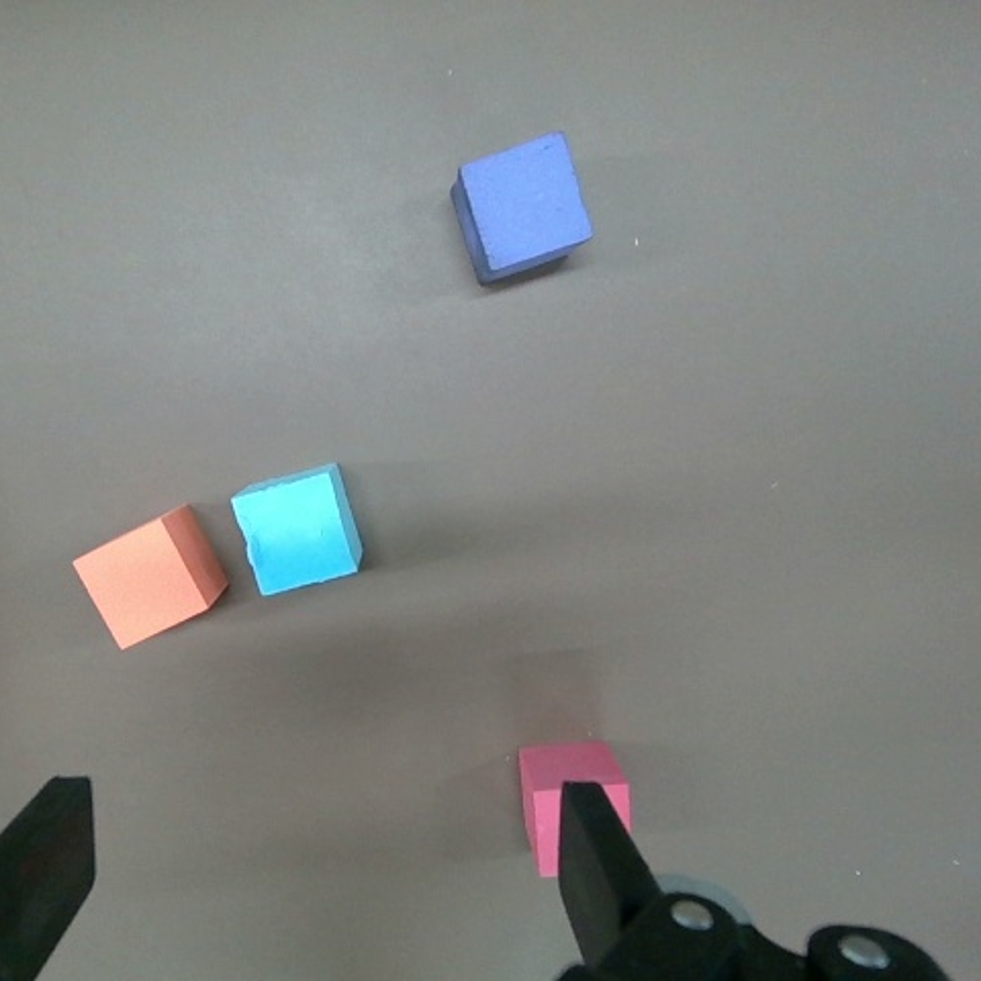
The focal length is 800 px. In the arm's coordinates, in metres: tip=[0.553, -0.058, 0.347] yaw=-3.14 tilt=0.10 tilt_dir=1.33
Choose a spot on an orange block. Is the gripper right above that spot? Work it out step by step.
Orange block: pixel (150, 581)
Spot straight below the gripper: (377, 497)
Error right in the picture ≈ -0.130 m
Error up in the picture ≈ -0.037 m
Picture right, in the arm's axes = (cos(yaw), sin(yaw)) = (cos(-3.14), sin(-3.14)) = (-1.000, -0.002)
Picture up, in the arm's axes = (-sin(yaw), cos(yaw)) = (0.002, -1.000)
Move = error right · picture right + error up · picture up = -0.130 · (-1.000, -0.002) + (-0.037) · (0.002, -1.000) = (0.130, 0.037) m
Target = tip + move = (0.553, -0.058) + (0.130, 0.037) = (0.683, -0.021) m
Length of the move = √(0.130² + 0.037²) = 0.135 m
Lined up (within 0.02 m)? 0.135 ≥ 0.02, so no
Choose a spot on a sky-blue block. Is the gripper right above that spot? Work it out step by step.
Sky-blue block: pixel (295, 520)
Spot straight below the gripper: (377, 497)
Error right in the picture ≈ -0.045 m
Error up in the picture ≈ -0.001 m
Picture right, in the arm's axes = (cos(yaw), sin(yaw)) = (cos(-3.14), sin(-3.14)) = (-1.000, -0.002)
Picture up, in the arm's axes = (-sin(yaw), cos(yaw)) = (0.002, -1.000)
Move = error right · picture right + error up · picture up = -0.045 · (-1.000, -0.002) + (-0.001) · (0.002, -1.000) = (0.045, 0.001) m
Target = tip + move = (0.553, -0.058) + (0.045, 0.001) = (0.598, -0.057) m
Length of the move = √(0.045² + 0.001²) = 0.045 m
Lined up (within 0.02 m)? 0.045 ≥ 0.02, so no
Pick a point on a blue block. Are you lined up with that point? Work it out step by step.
Blue block: pixel (518, 199)
Spot straight below the gripper: (377, 497)
Error right in the picture ≈ 0.080 m
Error up in the picture ≈ 0.171 m
Picture right, in the arm's axes = (cos(yaw), sin(yaw)) = (cos(-3.14), sin(-3.14)) = (-1.000, -0.002)
Picture up, in the arm's axes = (-sin(yaw), cos(yaw)) = (0.002, -1.000)
Move = error right · picture right + error up · picture up = 0.080 · (-1.000, -0.002) + 0.171 · (0.002, -1.000) = (-0.080, -0.171) m
Target = tip + move = (0.553, -0.058) + (-0.080, -0.171) = (0.473, -0.229) m
Length of the move = √((-0.080)² + (-0.171)²) = 0.189 m
Lined up (within 0.02 m)? 0.189 ≥ 0.02, so no
